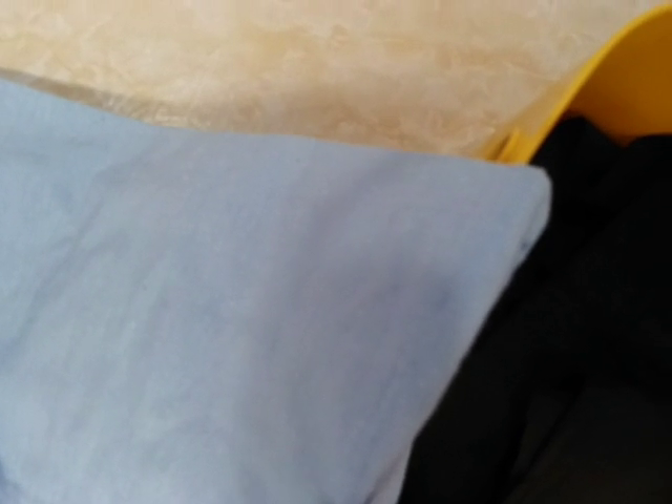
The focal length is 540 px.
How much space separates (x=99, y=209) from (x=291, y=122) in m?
0.083

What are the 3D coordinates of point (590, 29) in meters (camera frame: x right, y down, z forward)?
(0.127, -0.109, 0.236)

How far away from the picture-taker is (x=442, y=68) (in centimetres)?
22.4

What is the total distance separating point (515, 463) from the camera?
0.173m

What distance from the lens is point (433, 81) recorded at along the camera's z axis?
0.223 m

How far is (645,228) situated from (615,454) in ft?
0.275

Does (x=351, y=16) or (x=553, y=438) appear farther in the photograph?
(x=351, y=16)

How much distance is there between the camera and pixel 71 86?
200 millimetres

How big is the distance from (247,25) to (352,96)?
0.053 meters

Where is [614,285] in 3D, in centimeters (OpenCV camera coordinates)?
(10.5, 1.2, 18.4)

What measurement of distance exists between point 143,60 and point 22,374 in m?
0.130

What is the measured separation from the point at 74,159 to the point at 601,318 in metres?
0.209

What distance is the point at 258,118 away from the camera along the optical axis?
212 mm

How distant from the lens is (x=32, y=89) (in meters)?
0.197

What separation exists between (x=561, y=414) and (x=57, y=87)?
22.9 cm

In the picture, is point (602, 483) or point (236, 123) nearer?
point (602, 483)

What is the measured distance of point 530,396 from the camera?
0.178 meters

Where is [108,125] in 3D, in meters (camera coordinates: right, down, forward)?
(-0.087, -0.050, 0.199)

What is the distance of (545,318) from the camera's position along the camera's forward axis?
18.7 cm

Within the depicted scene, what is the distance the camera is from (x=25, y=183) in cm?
19.3

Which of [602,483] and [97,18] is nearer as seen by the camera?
[602,483]
